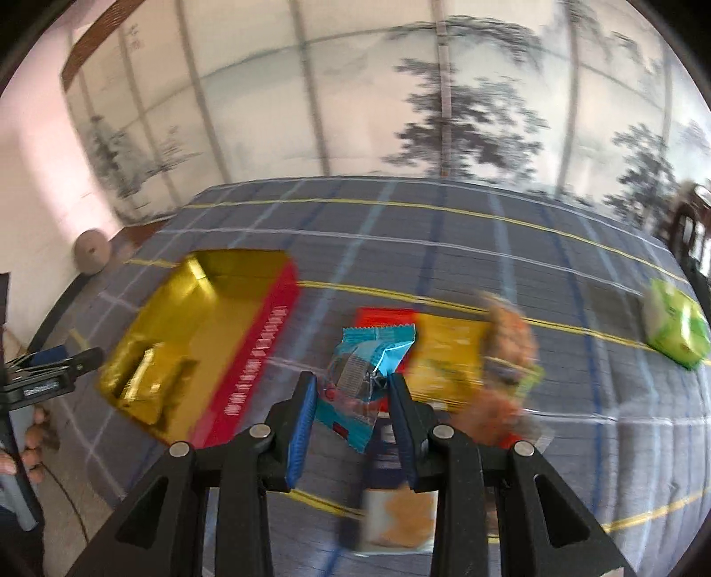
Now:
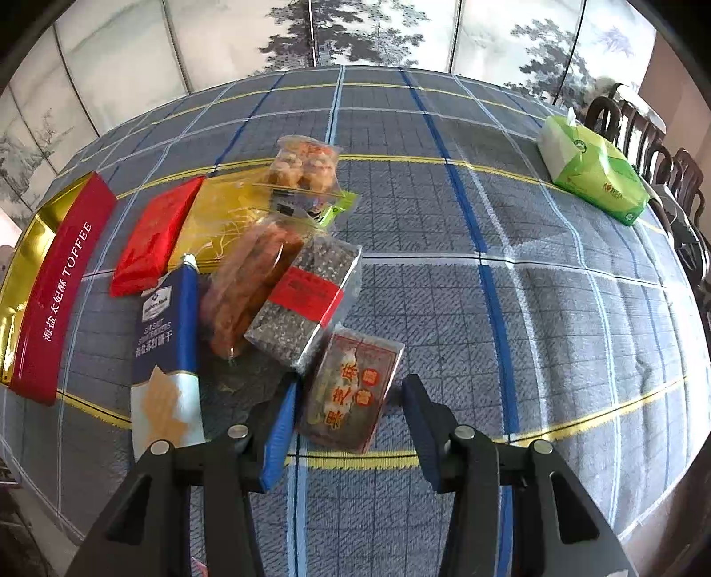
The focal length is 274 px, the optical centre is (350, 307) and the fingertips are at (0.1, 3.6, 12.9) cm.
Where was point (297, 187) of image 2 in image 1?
[515, 364]
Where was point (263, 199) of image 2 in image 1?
[478, 359]
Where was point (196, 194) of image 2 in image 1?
[418, 332]
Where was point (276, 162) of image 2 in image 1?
[495, 333]
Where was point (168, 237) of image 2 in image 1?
[400, 366]
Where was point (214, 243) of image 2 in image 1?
[445, 387]
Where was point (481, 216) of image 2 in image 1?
[601, 384]
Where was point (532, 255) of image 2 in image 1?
[625, 414]
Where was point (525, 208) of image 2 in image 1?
[627, 374]
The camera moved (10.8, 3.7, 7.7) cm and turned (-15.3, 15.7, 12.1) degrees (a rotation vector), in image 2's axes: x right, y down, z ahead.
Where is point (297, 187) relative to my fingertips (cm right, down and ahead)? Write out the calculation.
Match in image 1: (515, 364)
Lens distortion: too large to triangulate
Depth ≈ 14.9 cm
Right of the camera ≈ -3.1 cm
Down from the camera ≈ -7.1 cm
From the fingertips = (right, down, depth) - fingertips = (-3.1, -7.1, 14.9) - (0.1, 3.6, 12.9) = (-3.2, -10.7, 2.0) cm
If I closed now, would that point be between the fingertips? no
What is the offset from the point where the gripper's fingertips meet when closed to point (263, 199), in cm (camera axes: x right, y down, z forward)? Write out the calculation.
Match in image 1: (478, 359)
Lens distortion: too large to triangulate
Depth ≈ 14.9 cm
Right of the camera ≈ -5.2 cm
Down from the camera ≈ -6.5 cm
From the fingertips = (right, down, depth) - fingertips = (-5.2, -6.5, 14.9) - (0.1, 3.6, 12.9) = (-5.3, -10.1, 2.0) cm
If I closed now, would that point be between the fingertips? no
